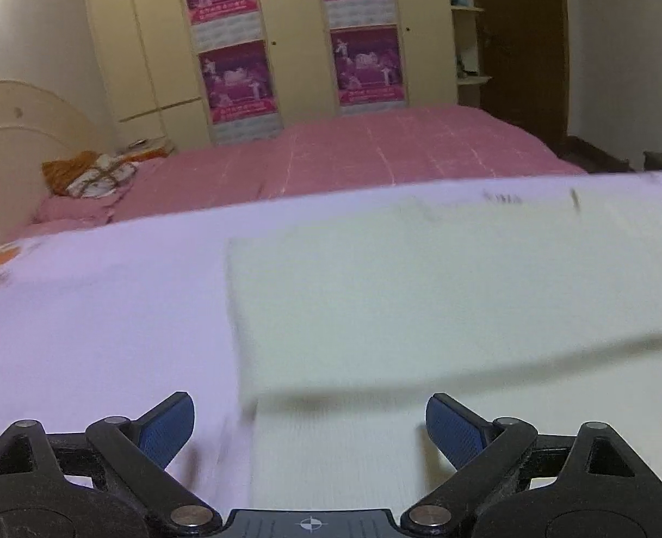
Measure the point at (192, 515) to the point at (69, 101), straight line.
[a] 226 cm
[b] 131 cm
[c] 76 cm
a
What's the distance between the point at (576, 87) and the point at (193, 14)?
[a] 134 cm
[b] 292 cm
b
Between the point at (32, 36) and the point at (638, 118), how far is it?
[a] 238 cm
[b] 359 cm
b
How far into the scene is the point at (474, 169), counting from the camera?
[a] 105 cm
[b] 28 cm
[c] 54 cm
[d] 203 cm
a
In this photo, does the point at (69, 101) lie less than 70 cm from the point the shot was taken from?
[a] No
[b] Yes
a
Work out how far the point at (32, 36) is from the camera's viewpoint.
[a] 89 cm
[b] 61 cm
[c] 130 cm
c
